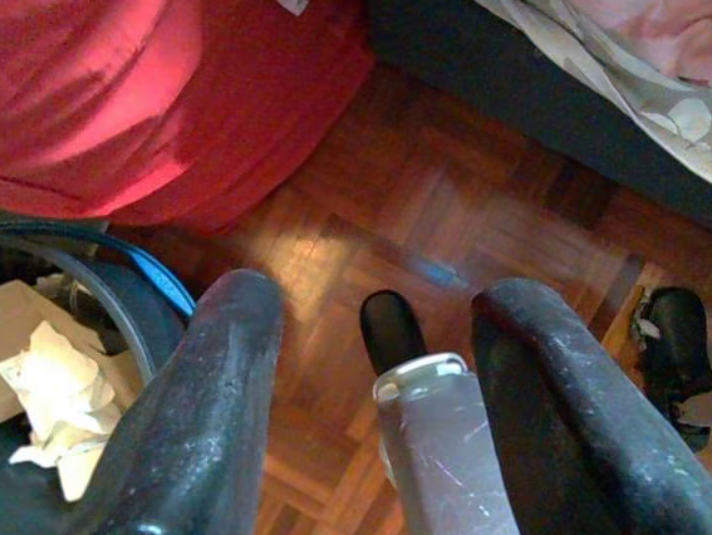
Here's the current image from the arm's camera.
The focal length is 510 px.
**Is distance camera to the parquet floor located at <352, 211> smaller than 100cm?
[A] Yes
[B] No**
A

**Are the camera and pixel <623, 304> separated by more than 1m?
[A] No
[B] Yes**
A

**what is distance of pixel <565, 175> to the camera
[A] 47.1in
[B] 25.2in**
B

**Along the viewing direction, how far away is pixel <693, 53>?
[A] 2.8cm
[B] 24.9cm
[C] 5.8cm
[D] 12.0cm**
B

